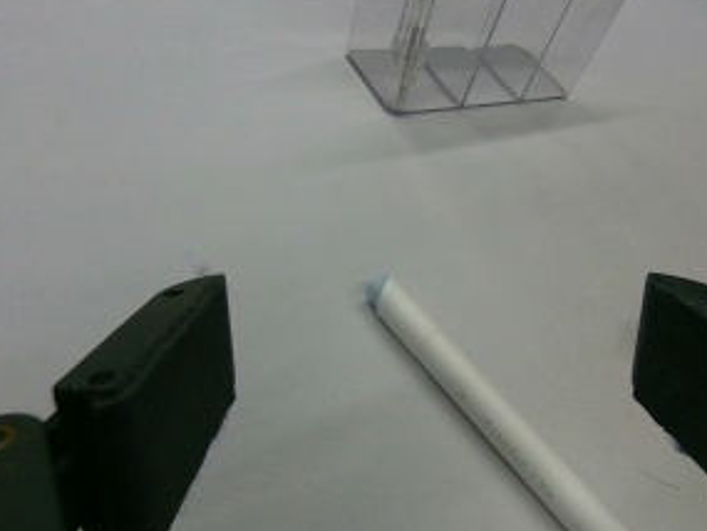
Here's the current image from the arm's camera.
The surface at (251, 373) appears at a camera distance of 16 cm.
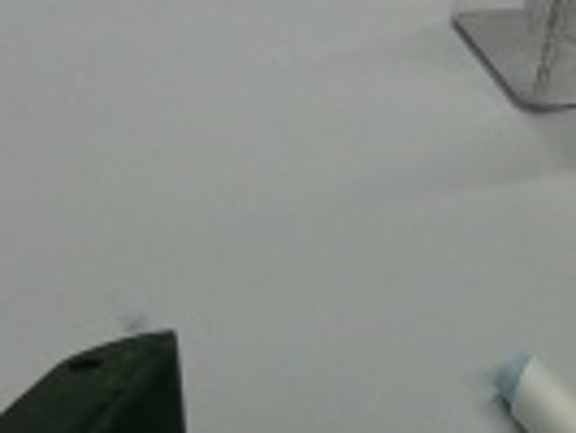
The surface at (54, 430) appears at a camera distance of 8 cm.
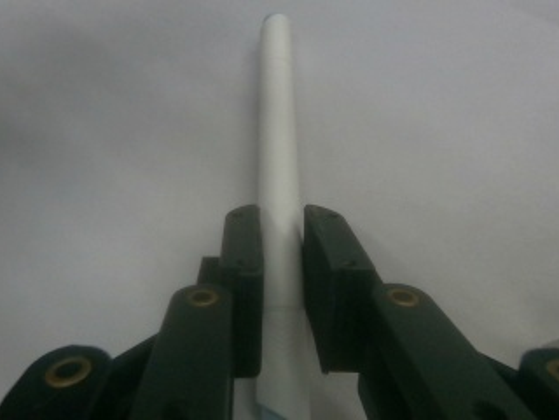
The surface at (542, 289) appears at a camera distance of 11 cm.
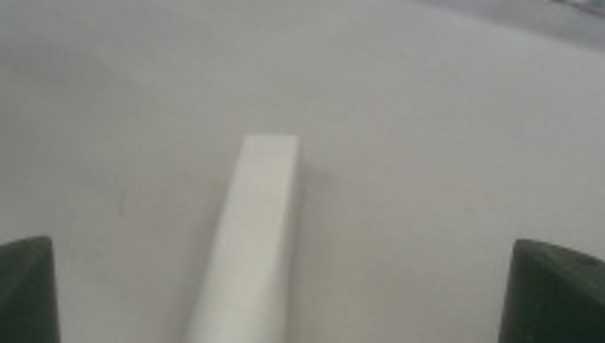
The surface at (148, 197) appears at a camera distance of 21 cm.
